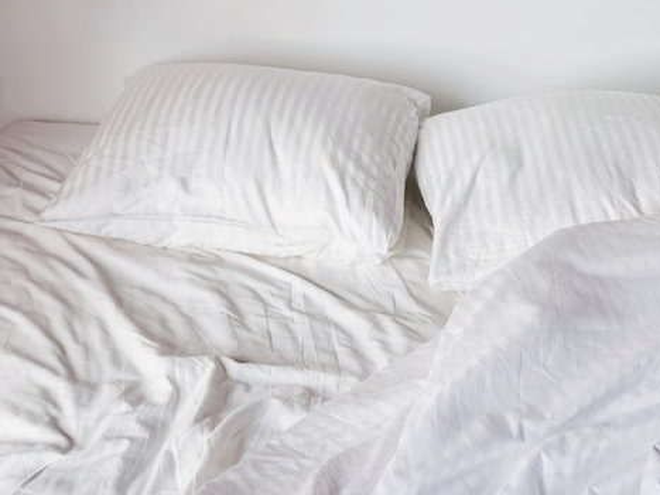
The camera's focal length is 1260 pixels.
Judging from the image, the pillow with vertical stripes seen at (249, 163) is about 0.65 m long.
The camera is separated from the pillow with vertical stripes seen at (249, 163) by 2.36 m.
